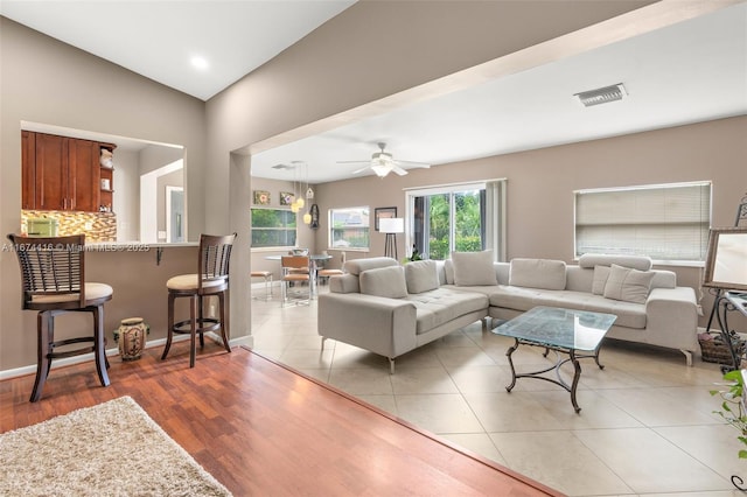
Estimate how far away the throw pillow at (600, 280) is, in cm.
416.0
